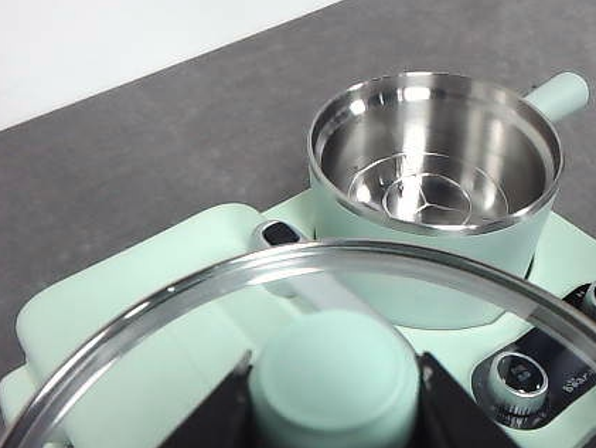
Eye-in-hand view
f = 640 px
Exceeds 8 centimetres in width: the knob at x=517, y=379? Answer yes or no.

no

